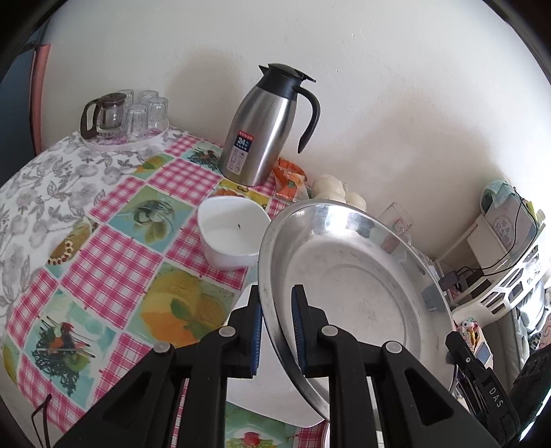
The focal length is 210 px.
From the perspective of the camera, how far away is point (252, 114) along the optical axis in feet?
1.193

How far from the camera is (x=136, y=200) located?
1.037 ft

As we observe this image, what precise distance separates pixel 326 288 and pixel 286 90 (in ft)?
1.204

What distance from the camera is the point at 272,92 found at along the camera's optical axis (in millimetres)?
337

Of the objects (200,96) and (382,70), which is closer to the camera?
(382,70)

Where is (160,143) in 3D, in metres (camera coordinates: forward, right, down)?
(0.453, -0.295, -0.243)

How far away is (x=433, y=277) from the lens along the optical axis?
197 mm

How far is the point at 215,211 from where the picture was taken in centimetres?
32.0

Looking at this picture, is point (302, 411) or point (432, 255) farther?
point (432, 255)

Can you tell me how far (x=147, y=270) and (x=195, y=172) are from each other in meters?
0.259

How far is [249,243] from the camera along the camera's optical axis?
1.160ft

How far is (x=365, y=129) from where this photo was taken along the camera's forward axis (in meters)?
0.480

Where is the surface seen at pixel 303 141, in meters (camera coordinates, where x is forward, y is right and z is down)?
(0.396, 0.059, -0.194)

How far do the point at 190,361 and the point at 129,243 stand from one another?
27.6cm

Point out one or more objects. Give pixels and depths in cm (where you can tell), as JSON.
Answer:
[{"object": "white squarish bowl", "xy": [230, 234], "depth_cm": 35.5}, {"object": "counter", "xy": [114, 241], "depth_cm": 25.2}, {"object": "steel thermos jug", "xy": [261, 134], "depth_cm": 38.7}, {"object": "glass teapot", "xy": [103, 115]}]

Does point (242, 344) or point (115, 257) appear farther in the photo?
point (115, 257)

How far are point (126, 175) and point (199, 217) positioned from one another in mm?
236

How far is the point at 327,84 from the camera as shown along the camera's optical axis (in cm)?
42.0
